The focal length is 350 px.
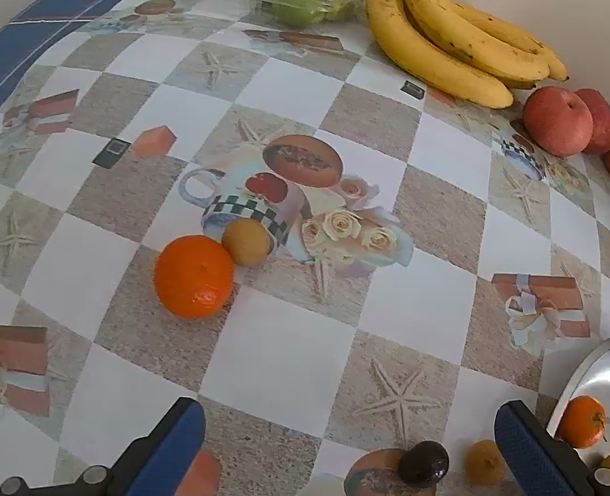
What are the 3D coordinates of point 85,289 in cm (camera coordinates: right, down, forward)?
(-12.7, 1.9, 17.2)

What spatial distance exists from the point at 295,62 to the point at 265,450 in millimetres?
281

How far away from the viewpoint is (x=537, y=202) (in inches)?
9.58

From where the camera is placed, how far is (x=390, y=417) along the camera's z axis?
0.16m

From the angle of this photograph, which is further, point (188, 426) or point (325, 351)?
point (325, 351)

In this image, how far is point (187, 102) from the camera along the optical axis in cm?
23.6

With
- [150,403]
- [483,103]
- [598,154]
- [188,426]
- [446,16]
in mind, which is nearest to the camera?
[188,426]

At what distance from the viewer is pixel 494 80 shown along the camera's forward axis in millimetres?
261

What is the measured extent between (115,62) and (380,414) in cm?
34.1

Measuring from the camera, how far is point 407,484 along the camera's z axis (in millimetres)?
147

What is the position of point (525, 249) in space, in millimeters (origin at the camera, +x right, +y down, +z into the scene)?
(161, -3, 221)

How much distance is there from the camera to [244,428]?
6.02 inches

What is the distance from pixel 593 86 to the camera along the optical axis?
0.969 ft

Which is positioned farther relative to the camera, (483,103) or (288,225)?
(483,103)

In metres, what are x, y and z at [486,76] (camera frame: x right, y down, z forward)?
(0.157, -0.164, 0.261)

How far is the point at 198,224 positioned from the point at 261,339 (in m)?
0.08

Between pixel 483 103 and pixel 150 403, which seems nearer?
pixel 150 403

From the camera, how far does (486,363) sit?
7.14 inches

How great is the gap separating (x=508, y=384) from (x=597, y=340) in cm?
10.7

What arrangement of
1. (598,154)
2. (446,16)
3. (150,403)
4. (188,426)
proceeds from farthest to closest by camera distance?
(598,154) → (446,16) → (150,403) → (188,426)

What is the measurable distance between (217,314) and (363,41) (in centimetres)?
29.3

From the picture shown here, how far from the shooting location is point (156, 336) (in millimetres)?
167

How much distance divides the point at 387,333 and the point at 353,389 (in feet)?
0.12
